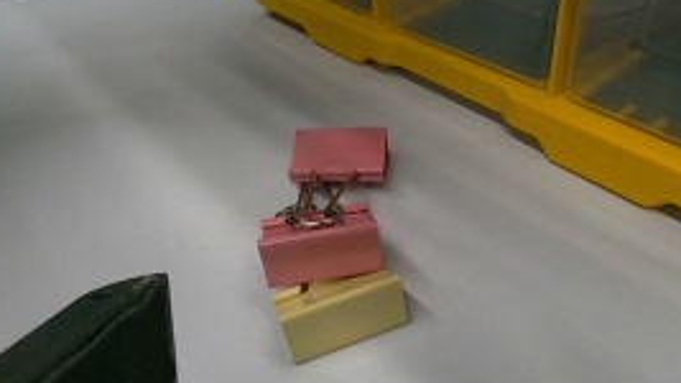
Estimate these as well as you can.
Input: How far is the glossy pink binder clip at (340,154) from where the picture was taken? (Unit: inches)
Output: Approximately 10in.
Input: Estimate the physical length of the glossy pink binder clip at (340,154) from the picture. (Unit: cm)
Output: Approximately 4cm.
